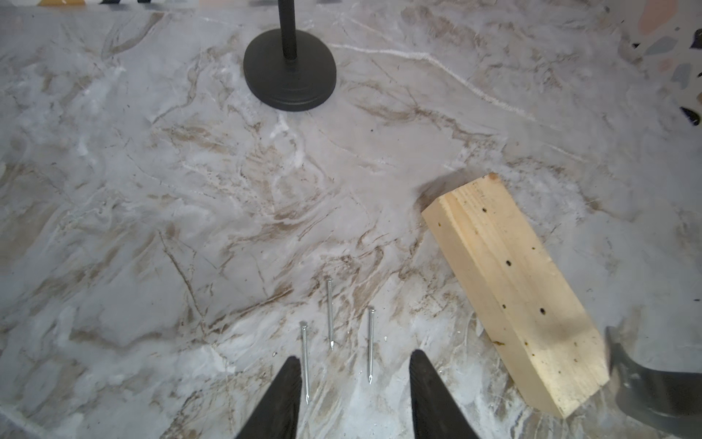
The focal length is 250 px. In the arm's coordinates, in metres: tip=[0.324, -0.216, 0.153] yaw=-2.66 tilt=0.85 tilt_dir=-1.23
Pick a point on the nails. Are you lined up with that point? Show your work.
Nails: at (330, 311)
Going straight down, the gripper lands at: (323, 346)
Gap right in the image ≈ 0.005 m
Gap up in the image ≈ 0.028 m
Image right, in the arm's axes = (cos(yaw), sin(yaw)) = (cos(-2.66), sin(-2.66)) = (-0.886, -0.463)
Image up, in the arm's axes = (-sin(yaw), cos(yaw)) = (0.463, -0.886)
Move = gap right × image right + gap up × image up = 0.005 × (-0.886, -0.463) + 0.028 × (0.463, -0.886) = (0.009, -0.027) m
Goal = tip + move = (0.324, -0.216) + (0.009, -0.027) = (0.333, -0.243) m
Distance to move = √(0.009² + (-0.027)²) = 0.028 m
Lined up (within 0.02 m)? 0.028 ≥ 0.02, so no
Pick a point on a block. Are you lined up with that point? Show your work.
Block: at (512, 288)
Going straight down, the gripper lands at: (323, 346)
Gap right in the image ≈ 0.168 m
Gap up in the image ≈ 0.044 m
Image right, in the arm's axes = (cos(yaw), sin(yaw)) = (cos(-2.66), sin(-2.66)) = (-0.886, -0.463)
Image up, in the arm's axes = (-sin(yaw), cos(yaw)) = (0.463, -0.886)
Move = gap right × image right + gap up × image up = 0.168 × (-0.886, -0.463) + 0.044 × (0.463, -0.886) = (-0.128, -0.117) m
Goal = tip + move = (0.324, -0.216) + (-0.128, -0.117) = (0.196, -0.333) m
Distance to move = √((-0.128)² + (-0.117)²) = 0.173 m
Lined up (within 0.02 m)? 0.173 ≥ 0.02, so no
